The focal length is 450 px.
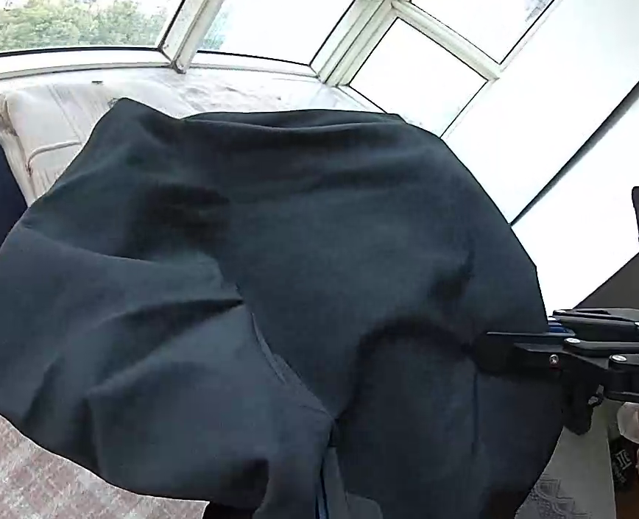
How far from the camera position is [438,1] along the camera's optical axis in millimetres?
1250

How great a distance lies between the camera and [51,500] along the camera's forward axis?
19.7cm

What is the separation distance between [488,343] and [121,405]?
12.8cm

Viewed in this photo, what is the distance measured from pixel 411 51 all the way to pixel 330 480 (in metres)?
1.47

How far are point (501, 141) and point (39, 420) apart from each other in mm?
1401

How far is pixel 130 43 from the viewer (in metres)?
0.71

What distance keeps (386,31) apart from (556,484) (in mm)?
1353

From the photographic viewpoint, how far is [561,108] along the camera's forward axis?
1.13m

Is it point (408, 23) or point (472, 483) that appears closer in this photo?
point (472, 483)

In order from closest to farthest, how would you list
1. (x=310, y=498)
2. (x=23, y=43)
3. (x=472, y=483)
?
(x=310, y=498) → (x=472, y=483) → (x=23, y=43)

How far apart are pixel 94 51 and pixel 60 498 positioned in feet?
2.32

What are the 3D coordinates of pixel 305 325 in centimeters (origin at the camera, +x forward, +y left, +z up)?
(13.3, 0.4, -1.9)

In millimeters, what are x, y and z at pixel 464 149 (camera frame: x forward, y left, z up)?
(1353, -452, 356)

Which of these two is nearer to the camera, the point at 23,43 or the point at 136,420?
the point at 136,420

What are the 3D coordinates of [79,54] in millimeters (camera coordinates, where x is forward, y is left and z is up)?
(612, 377, 354)

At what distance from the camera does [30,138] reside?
25.6 centimetres

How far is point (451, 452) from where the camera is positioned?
0.436ft

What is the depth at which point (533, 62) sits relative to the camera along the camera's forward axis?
1166 millimetres

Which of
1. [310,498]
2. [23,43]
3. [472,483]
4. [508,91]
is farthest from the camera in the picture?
[508,91]

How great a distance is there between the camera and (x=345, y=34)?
128.8 cm

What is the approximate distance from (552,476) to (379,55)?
4.237ft

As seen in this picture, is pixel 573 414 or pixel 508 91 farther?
pixel 508 91

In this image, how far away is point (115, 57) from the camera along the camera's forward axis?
2.187 ft
